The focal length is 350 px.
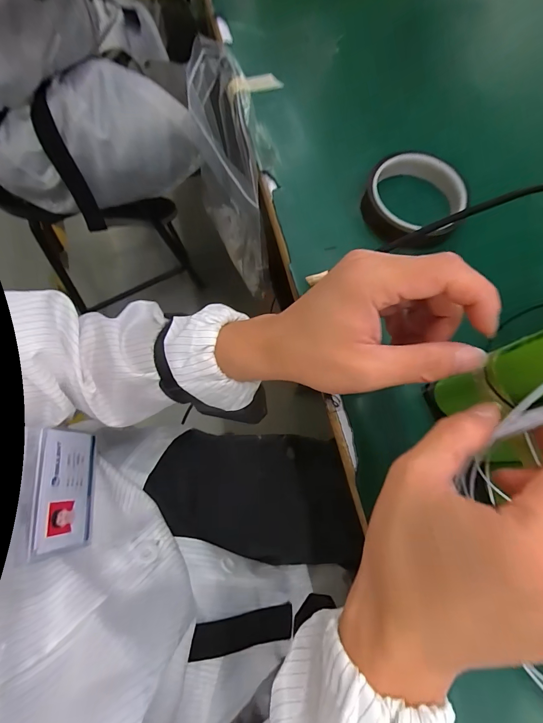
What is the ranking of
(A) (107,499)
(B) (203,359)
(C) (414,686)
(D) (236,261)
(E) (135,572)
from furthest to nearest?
(D) (236,261)
(A) (107,499)
(E) (135,572)
(B) (203,359)
(C) (414,686)

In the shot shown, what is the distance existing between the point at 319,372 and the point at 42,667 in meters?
0.243

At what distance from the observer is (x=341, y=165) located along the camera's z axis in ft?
2.489

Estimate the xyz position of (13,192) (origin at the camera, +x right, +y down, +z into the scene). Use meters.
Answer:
(-0.432, -0.282, 0.580)

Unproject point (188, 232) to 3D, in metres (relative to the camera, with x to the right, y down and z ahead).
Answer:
(-0.280, -0.436, 1.172)

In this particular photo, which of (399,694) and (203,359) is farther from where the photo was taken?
(203,359)

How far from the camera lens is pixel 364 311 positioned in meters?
0.183

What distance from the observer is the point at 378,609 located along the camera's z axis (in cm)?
15.2

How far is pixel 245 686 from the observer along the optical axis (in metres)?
0.350

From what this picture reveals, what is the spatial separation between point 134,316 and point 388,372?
222 mm

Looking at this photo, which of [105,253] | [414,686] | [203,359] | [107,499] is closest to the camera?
[414,686]

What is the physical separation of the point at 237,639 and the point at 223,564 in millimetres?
67

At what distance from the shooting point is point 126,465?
0.383m

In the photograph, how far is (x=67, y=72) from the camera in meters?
0.462

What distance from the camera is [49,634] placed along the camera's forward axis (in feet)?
0.740

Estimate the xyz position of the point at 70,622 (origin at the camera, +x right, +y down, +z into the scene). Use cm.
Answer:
(-13.8, 18.0, 23.9)

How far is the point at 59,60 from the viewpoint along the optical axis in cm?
44.2

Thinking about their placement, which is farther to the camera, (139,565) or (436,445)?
(139,565)

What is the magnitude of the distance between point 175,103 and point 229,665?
73.1 centimetres

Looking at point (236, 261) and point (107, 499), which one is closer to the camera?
point (107, 499)

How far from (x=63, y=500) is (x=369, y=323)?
11.13 inches

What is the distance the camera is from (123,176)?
1.912 feet

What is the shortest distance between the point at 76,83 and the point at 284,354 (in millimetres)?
526
